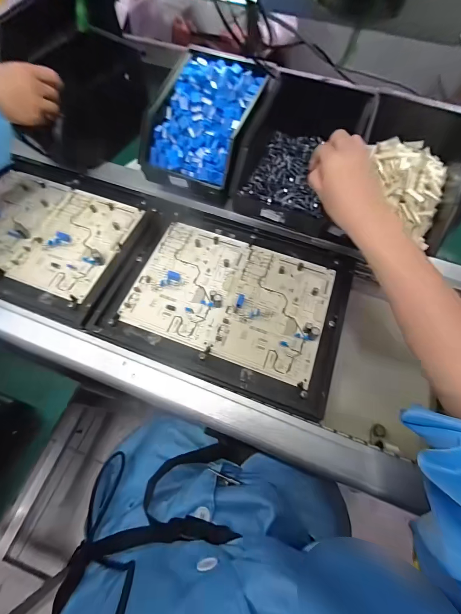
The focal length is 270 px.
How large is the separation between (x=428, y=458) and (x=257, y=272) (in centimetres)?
30.4

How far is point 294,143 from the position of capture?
1.659 feet

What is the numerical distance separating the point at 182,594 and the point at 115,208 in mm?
522

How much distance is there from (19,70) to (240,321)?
1.515 feet

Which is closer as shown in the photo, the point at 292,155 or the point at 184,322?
the point at 184,322

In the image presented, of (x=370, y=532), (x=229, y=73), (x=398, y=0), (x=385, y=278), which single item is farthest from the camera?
(x=370, y=532)

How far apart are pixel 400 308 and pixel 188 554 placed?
33.2 cm

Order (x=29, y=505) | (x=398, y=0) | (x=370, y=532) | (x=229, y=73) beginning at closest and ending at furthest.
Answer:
(x=398, y=0)
(x=229, y=73)
(x=370, y=532)
(x=29, y=505)

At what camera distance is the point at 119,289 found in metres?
0.42

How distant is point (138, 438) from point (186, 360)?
0.28 m

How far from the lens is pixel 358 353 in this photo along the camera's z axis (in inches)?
17.99

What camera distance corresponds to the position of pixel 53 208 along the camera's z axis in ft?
1.61

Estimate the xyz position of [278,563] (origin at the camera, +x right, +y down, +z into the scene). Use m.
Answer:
(0.042, 0.227, 0.242)

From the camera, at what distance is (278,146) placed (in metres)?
0.50

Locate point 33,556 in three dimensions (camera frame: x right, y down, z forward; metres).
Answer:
(-0.644, 0.817, 0.897)

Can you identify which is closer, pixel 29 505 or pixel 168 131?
pixel 168 131

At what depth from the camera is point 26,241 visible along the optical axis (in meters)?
0.46

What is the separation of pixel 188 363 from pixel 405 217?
38.3cm

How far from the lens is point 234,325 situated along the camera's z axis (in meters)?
0.40

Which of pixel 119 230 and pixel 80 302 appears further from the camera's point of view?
pixel 119 230

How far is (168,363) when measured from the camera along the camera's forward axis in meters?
0.37

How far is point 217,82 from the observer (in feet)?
1.45

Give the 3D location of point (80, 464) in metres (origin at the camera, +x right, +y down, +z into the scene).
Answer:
(-0.552, 0.577, 1.006)
